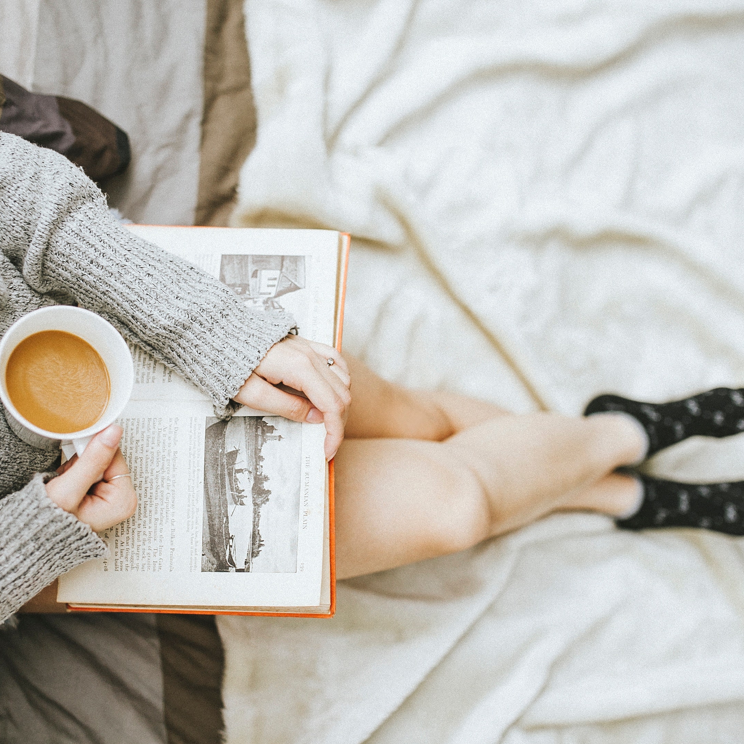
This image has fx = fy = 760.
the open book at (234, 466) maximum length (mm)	310
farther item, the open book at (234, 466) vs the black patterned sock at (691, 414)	black patterned sock
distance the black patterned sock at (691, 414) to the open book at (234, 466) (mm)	567
